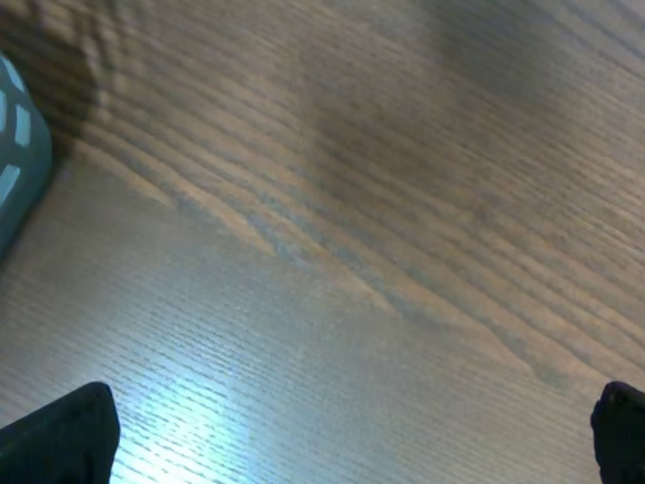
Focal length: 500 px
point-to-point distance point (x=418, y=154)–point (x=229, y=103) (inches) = 4.3
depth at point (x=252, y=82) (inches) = 11.1
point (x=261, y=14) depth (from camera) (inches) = 11.2
